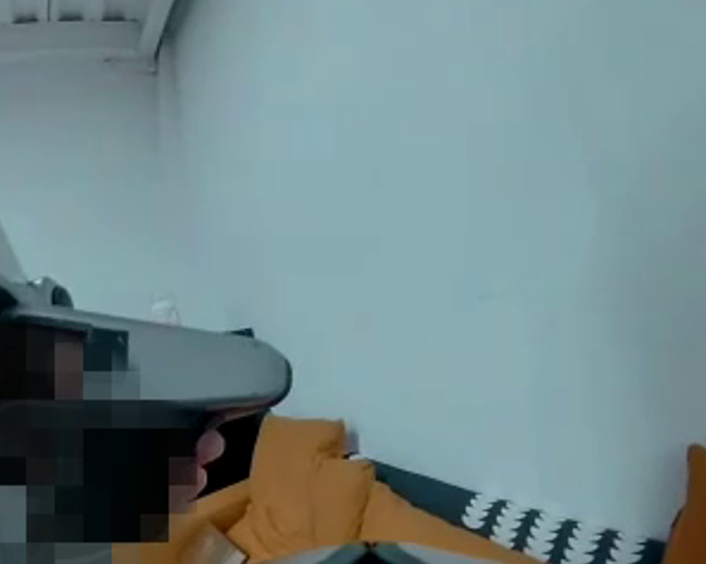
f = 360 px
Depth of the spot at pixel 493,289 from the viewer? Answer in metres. 0.526 metres
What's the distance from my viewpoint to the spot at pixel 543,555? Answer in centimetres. 38.6 centimetres
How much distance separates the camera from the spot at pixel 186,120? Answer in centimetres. 165.1 centimetres
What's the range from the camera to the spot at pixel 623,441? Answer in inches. 14.4 inches
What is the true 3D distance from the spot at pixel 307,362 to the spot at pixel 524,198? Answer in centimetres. 71.8 centimetres
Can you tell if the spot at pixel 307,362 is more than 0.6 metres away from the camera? Yes
